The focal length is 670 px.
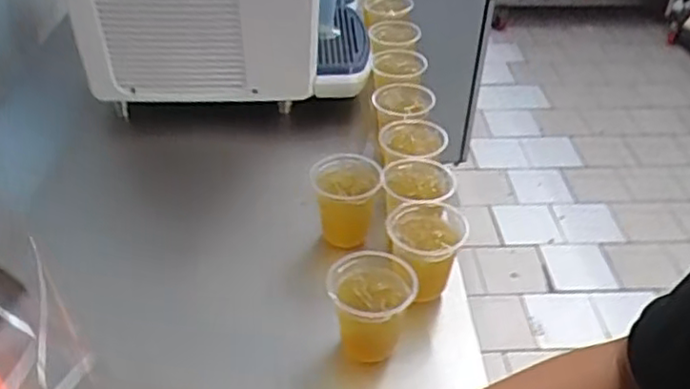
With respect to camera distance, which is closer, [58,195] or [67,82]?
[67,82]

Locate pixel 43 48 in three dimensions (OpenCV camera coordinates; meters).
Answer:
(-0.472, -0.229, 1.052)

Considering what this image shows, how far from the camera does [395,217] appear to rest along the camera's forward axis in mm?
769

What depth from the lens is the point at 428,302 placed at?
0.782m

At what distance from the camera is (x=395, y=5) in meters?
1.191

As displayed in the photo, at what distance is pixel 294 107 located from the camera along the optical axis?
109.7 centimetres

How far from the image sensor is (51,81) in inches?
43.24

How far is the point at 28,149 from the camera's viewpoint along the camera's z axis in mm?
1158

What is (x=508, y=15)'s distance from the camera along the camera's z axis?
8.744 feet

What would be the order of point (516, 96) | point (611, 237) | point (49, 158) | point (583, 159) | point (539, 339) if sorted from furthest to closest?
point (516, 96), point (583, 159), point (611, 237), point (539, 339), point (49, 158)

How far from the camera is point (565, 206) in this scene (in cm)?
220.6

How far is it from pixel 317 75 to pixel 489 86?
1.671 metres

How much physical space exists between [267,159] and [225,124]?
0.334 feet

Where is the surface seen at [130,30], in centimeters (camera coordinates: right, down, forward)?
(-33.2, -25.4, 103.8)

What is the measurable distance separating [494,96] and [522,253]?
781 millimetres

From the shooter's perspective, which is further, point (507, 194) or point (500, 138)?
point (500, 138)

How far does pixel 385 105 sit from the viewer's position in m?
0.995

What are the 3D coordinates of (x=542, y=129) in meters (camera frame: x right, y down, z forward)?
(0.733, -0.242, 2.492)

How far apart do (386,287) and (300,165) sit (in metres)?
0.537

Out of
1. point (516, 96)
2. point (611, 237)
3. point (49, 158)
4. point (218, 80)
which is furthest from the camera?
point (516, 96)

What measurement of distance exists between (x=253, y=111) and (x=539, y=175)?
146.2 centimetres

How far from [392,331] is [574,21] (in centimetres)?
239.5

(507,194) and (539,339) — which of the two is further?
(507,194)
